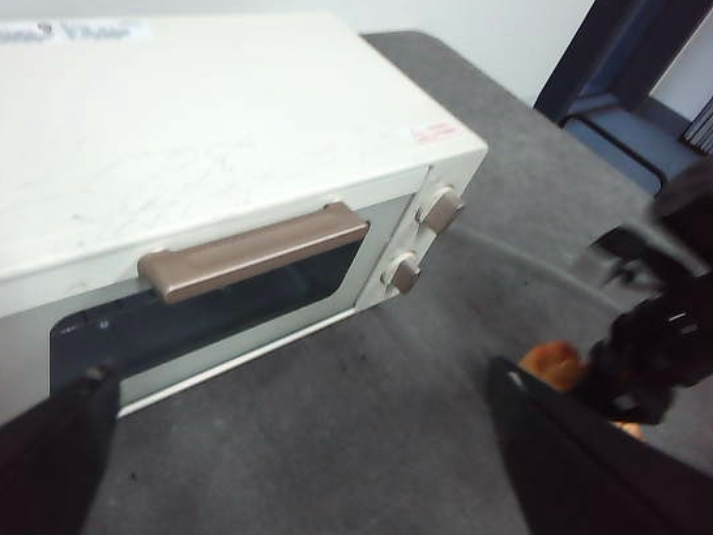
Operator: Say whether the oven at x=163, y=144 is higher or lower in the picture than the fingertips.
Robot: Higher.
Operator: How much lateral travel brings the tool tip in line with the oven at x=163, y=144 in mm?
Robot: Left 80 mm.
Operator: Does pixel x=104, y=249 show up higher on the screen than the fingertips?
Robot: Yes.
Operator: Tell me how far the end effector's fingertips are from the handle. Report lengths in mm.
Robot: Approximately 191 mm.
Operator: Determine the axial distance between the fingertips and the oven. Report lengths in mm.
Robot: Approximately 223 mm.
